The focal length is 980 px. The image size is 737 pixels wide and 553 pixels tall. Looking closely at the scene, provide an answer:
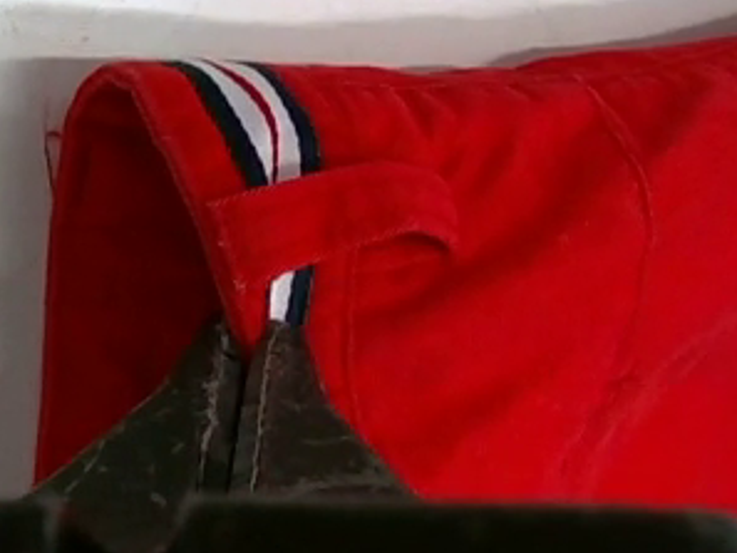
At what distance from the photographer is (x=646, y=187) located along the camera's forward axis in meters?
0.247

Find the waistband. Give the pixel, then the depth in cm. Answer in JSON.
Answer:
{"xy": [261, 162], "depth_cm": 14.8}

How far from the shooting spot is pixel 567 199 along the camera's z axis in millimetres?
226

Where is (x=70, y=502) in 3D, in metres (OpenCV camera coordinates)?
(-0.024, 0.018, 0.077)

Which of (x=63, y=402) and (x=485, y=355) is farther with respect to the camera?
(x=485, y=355)

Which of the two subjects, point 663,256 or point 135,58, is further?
point 663,256

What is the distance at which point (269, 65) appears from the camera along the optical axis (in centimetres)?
16.6

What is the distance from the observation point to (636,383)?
28.1cm

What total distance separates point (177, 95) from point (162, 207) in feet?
0.074

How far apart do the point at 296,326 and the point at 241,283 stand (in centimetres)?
1.6

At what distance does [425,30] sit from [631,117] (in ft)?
0.207

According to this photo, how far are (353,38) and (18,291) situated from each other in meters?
0.084

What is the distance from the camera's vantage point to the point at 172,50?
0.549 ft

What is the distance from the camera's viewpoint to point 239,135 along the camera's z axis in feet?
0.481

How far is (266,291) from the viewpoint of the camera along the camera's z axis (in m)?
0.140

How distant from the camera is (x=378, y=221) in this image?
0.166 m

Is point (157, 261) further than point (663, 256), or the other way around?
point (663, 256)

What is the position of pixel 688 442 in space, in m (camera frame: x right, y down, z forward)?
(0.107, 0.056, 0.340)
